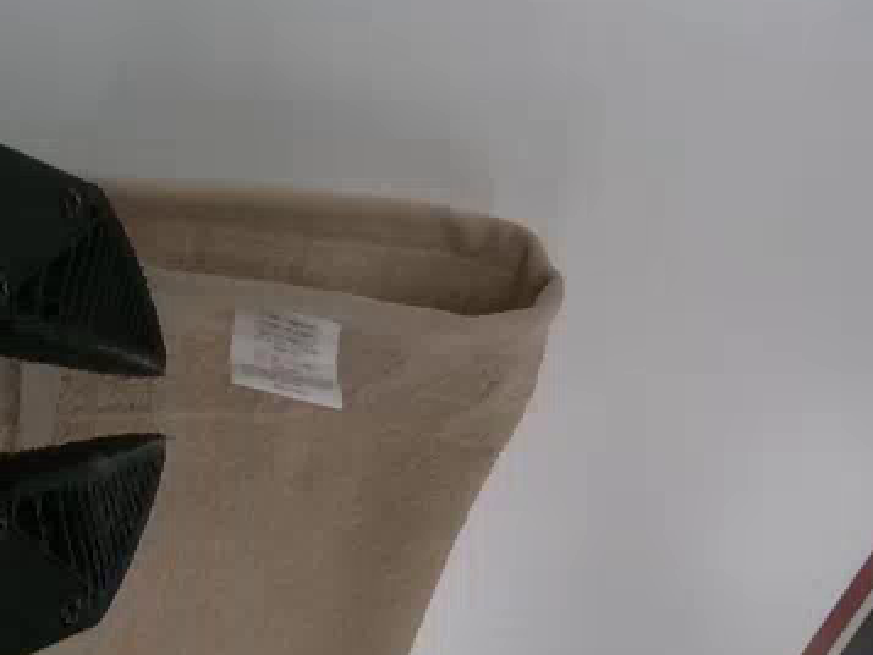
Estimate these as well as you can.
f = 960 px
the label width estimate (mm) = 29
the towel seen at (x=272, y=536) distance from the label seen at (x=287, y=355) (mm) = 77
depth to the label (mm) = 261
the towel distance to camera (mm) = 312
